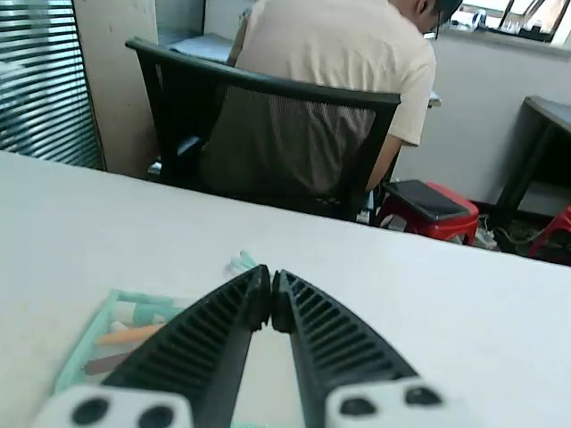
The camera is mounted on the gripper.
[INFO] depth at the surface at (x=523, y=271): 55.8 centimeters
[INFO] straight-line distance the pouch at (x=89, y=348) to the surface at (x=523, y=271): 53.7 centimeters
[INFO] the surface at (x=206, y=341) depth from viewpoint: 9.6 centimeters
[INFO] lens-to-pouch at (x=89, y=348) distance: 34.1 centimeters
